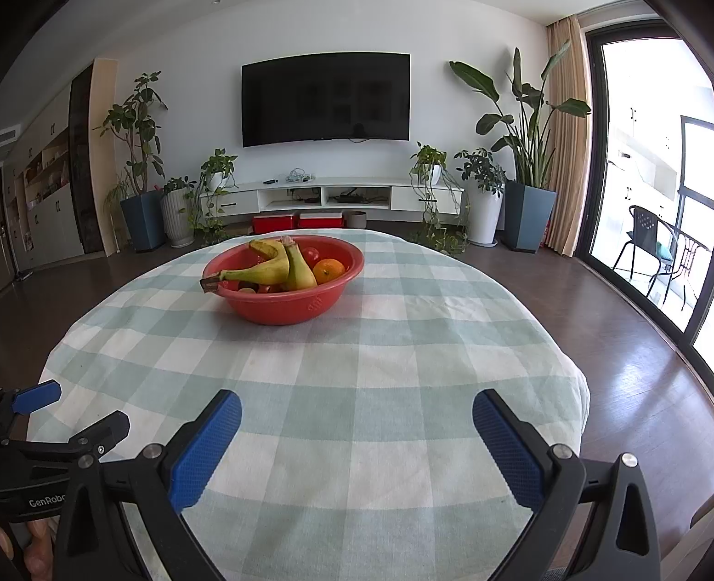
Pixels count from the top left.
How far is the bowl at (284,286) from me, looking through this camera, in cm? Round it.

about 28 centimetres

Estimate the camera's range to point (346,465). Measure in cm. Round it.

about 16 centimetres

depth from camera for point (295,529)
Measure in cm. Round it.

about 12 centimetres

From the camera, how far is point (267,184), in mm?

about 2007 millimetres

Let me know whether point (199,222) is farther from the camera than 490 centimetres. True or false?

false

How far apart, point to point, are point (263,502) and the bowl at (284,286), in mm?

about 201 millimetres

